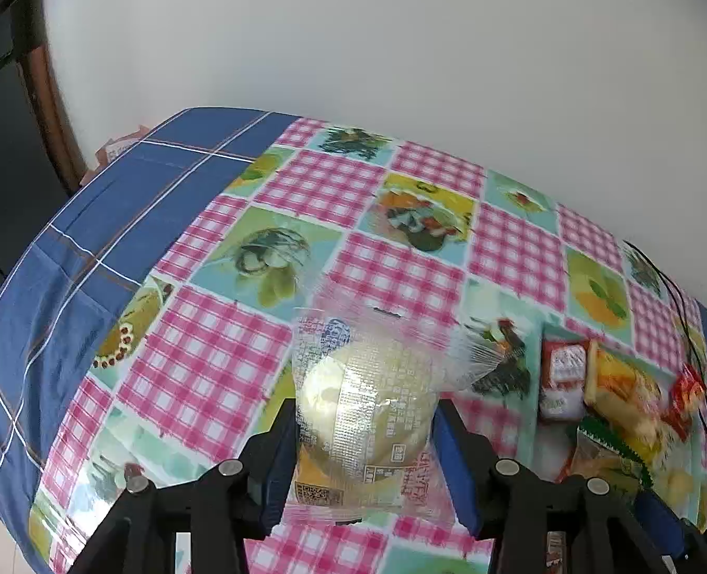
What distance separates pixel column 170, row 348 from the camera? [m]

Roughly 0.236 metres.

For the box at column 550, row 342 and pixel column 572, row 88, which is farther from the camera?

It would be pixel column 572, row 88.

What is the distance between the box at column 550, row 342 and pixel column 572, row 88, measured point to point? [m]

They're about 0.344 metres apart.

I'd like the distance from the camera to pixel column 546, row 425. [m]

0.219 metres, roughly.

